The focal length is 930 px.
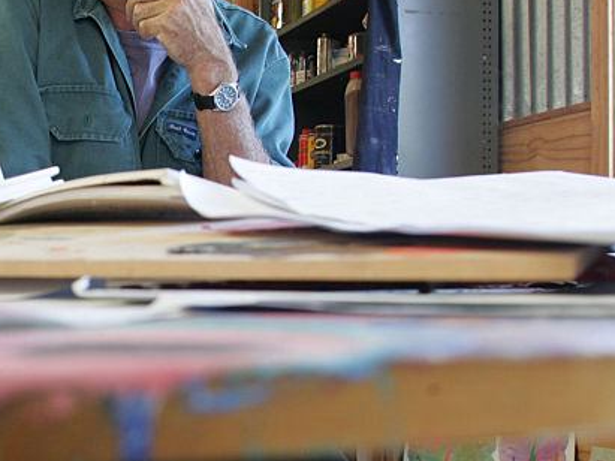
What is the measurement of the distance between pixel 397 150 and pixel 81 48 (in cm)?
160

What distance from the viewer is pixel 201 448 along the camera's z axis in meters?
0.20

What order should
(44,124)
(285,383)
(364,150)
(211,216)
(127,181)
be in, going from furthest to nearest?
1. (364,150)
2. (44,124)
3. (127,181)
4. (211,216)
5. (285,383)

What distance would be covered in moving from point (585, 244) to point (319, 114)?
3.67 m

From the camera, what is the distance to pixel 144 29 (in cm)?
139

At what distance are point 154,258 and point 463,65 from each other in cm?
275

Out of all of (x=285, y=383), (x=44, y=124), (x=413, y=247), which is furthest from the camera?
(x=44, y=124)

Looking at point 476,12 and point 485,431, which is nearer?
point 485,431

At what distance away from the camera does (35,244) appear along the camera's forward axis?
41cm

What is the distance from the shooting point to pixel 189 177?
1.75 ft

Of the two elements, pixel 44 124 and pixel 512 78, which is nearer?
pixel 44 124

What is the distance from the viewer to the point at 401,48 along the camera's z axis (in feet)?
9.64

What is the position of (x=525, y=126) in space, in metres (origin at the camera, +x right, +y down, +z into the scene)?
(0.62, -0.29, 2.90)

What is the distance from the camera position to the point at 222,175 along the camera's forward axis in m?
1.34

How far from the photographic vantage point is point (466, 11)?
3.01m

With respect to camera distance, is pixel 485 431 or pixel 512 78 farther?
pixel 512 78

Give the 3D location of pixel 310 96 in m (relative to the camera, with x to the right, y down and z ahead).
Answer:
(0.00, -0.53, 3.86)

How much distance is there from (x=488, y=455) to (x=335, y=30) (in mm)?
1954

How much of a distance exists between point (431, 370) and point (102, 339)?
0.25 ft

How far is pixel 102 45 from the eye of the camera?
1454 mm

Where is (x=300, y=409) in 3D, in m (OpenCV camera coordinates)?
(0.00, 0.04, 0.21)

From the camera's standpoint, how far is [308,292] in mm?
339

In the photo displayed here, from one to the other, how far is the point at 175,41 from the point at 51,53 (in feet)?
0.64
